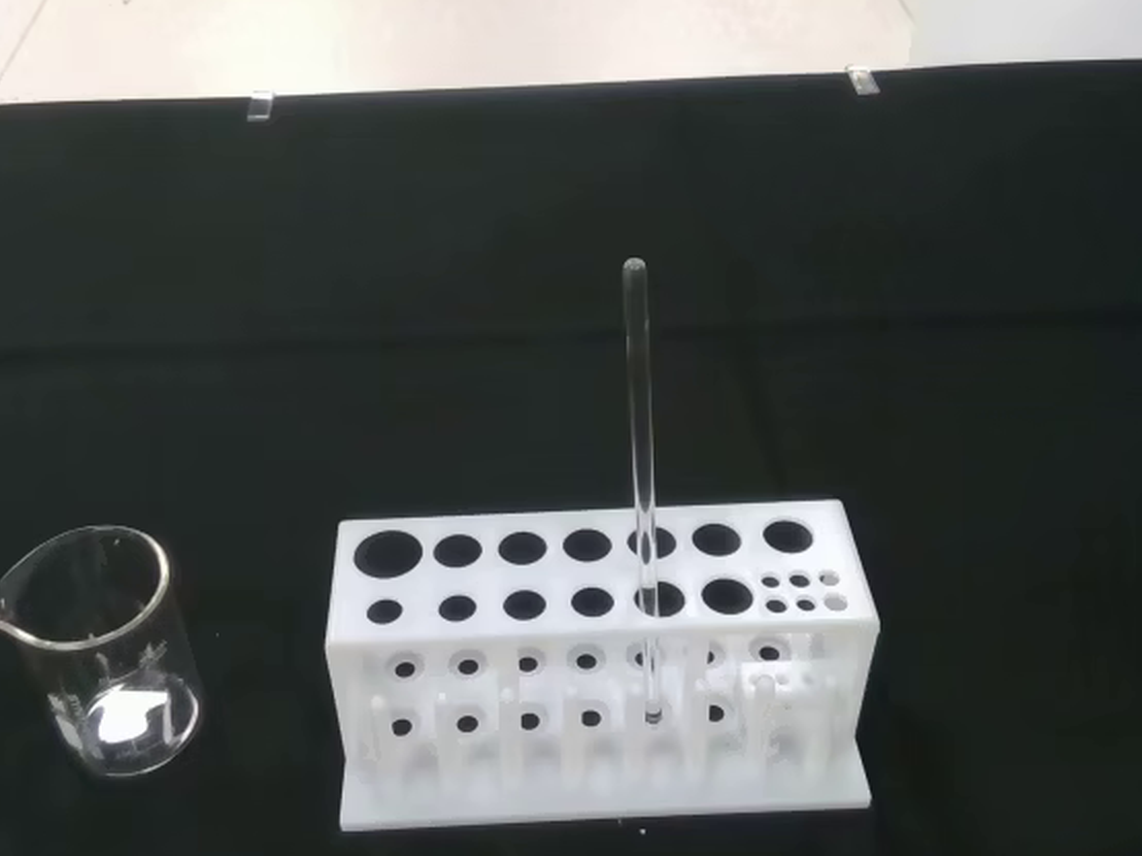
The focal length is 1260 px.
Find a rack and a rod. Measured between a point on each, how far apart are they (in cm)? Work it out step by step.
Rack: pixel (602, 681), depth: about 54.9 cm
Rod: pixel (642, 423), depth: about 47.6 cm
Difference across the image: about 11.4 cm
Depth difference = 54.9 - 47.6 = 7.3 cm
Total distance = sqrt(difference across the image^2 + depth difference^2) = sqrt(11.4^2 + 7.3^2) = 13.5 cm
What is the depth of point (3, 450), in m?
0.736
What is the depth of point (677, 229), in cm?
90.1
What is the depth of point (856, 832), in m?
0.544
